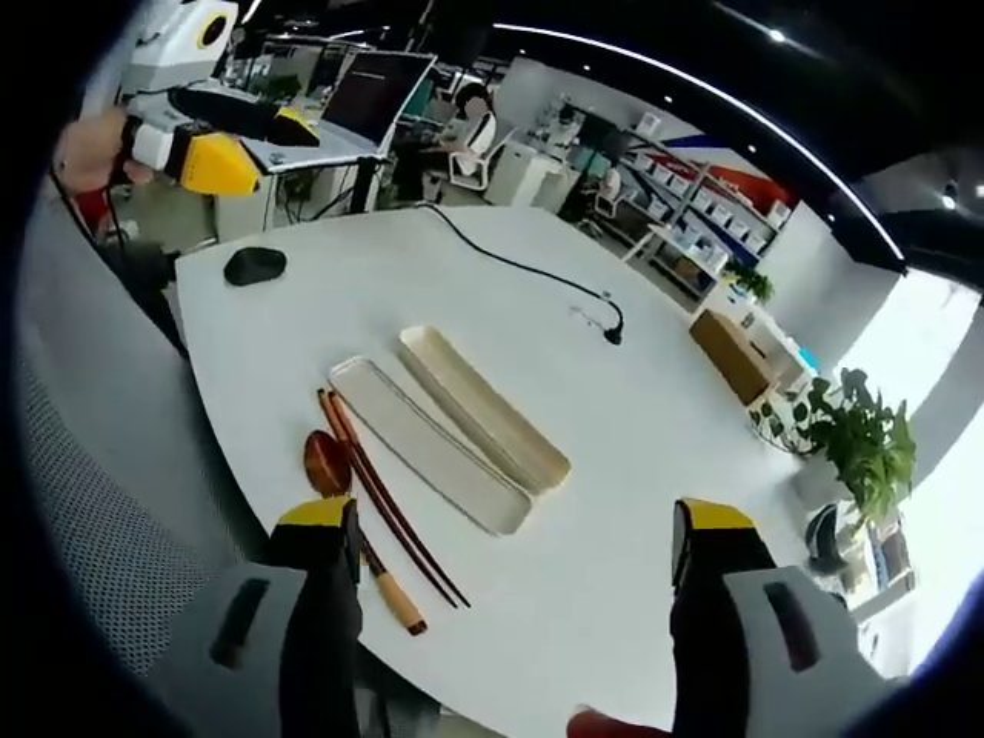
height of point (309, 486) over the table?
Approximately 0cm

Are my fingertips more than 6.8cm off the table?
Yes

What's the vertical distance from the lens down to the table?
Approximately 27cm

